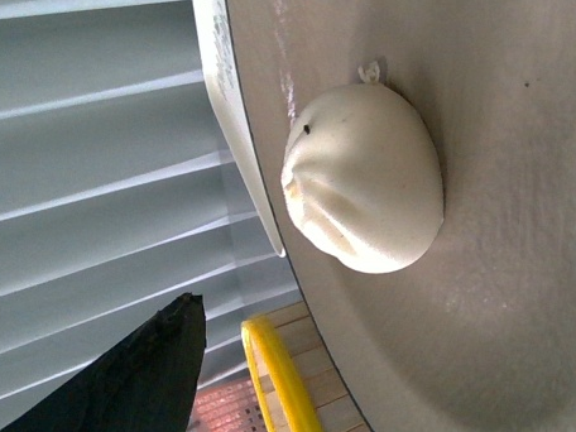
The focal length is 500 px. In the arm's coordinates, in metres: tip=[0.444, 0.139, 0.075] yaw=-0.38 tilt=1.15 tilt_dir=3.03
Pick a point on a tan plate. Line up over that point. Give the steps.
Tan plate: pixel (566, 32)
Where the gripper would land: (531, 254)
Gap right in the picture ≈ -0.009 m (measured parallel to the ground, though from here the point appears right of the landing spot)
Gap up in the picture ≈ 0.048 m
Picture right, in the arm's axes = (cos(yaw), sin(yaw)) = (cos(-0.38), sin(-0.38)) = (0.929, -0.371)
Picture up, in the arm's axes = (-sin(yaw), cos(yaw)) = (0.371, 0.929)
Move = gap right · picture right + gap up · picture up = -0.009 · (0.929, -0.371) + 0.048 · (0.371, 0.929) = (0.009, 0.048) m
Goal = tip + move = (0.444, 0.139) + (0.009, 0.048) = (0.453, 0.187) m
Length of the move = √(0.009² + 0.048²) = 0.049 m
Lined up already (within 0.02 m)? 0.049 ≥ 0.02, so no
